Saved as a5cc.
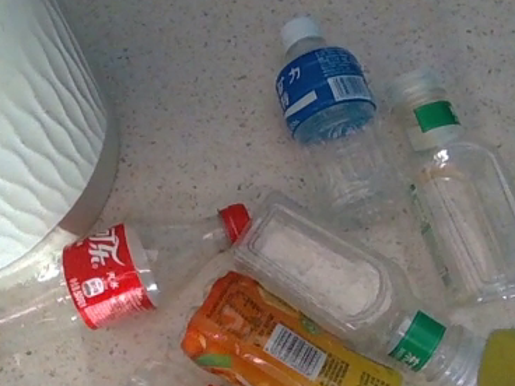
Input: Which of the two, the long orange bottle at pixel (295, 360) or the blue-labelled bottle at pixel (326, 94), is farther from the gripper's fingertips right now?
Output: the blue-labelled bottle
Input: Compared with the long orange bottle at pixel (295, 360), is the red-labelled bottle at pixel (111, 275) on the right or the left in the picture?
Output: left
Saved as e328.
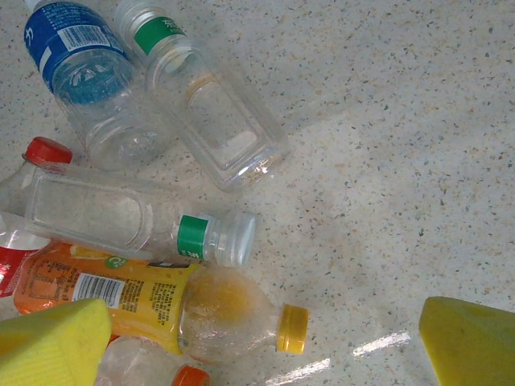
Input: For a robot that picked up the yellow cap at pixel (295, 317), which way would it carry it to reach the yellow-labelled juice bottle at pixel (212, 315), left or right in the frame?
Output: left
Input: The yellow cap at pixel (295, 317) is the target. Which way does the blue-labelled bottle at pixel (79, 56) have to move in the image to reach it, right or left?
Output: right
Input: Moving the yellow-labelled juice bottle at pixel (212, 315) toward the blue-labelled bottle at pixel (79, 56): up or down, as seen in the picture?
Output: up
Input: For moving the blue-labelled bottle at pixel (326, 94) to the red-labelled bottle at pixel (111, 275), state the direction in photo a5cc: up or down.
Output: down
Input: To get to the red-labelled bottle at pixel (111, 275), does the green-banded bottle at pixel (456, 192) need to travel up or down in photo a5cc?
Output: down
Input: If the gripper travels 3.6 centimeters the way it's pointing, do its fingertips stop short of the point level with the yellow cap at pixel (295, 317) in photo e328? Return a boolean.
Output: true
